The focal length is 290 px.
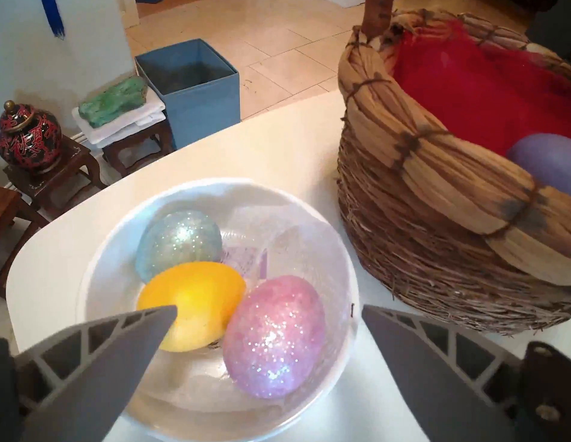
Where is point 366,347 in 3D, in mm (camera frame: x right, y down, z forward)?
(52, 80, 180)

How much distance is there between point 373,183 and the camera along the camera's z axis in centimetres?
14.7

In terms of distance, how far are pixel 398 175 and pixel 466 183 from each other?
3.1cm

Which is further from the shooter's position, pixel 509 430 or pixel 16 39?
pixel 16 39

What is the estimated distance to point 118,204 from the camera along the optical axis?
0.220 metres

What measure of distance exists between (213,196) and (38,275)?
144mm

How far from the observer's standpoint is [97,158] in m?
1.050

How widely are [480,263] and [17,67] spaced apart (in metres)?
1.301

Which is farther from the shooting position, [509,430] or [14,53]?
[14,53]

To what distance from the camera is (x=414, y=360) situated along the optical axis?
0.080m

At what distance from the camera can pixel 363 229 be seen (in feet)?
0.600

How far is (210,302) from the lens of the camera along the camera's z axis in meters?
0.130

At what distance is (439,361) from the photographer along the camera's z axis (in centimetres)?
7.0

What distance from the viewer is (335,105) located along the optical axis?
31.3cm

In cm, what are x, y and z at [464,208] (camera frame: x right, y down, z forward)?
(6.4, -0.4, 10.2)

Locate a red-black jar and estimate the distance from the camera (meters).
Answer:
(27, 139), 0.739 meters

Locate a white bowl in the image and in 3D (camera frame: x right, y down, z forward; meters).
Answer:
[342, 360], at (0.026, 0.061, 0.126)

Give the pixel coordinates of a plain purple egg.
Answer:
[561,171]

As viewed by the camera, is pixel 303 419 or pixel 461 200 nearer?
pixel 461 200

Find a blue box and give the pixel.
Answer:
(192, 84)

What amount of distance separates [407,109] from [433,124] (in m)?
0.011
